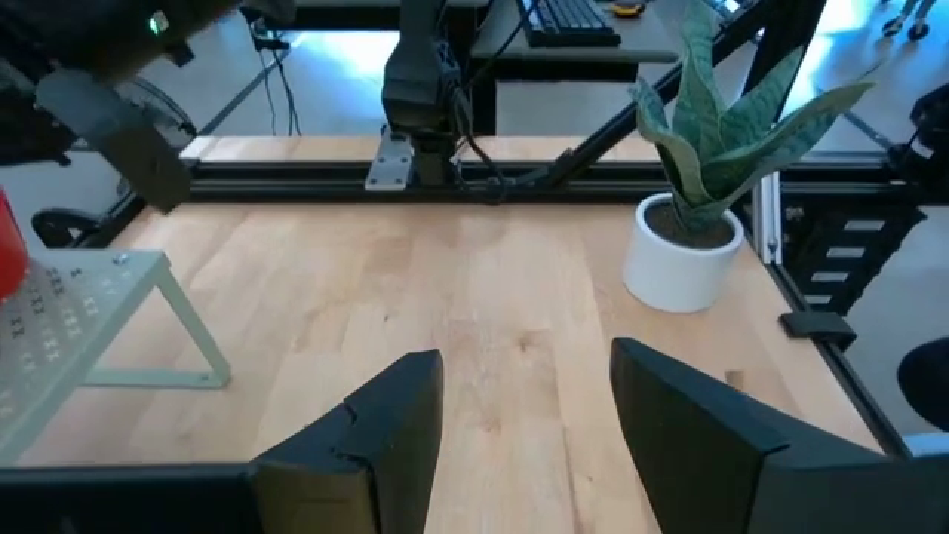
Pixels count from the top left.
### Direction check: does moving the red mini bowl at (15, 260) to the white pot at (673, 273) mean going left or right in the image?
right

### Quick one: is the red mini bowl at (15, 260) closer to the lens than the white pot at (673, 273), or farther?
closer

